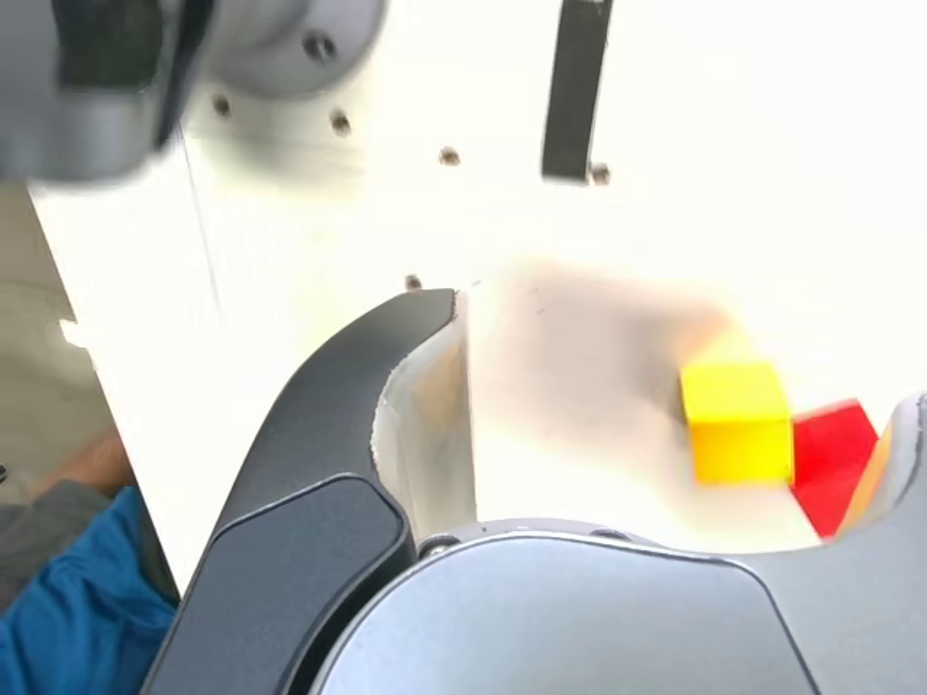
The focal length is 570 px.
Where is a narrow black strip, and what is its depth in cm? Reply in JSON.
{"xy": [574, 80], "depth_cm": 21.9}
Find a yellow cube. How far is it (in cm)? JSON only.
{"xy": [735, 404], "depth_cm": 24.2}
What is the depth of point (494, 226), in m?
0.259
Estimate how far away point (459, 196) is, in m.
0.255
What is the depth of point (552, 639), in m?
0.053
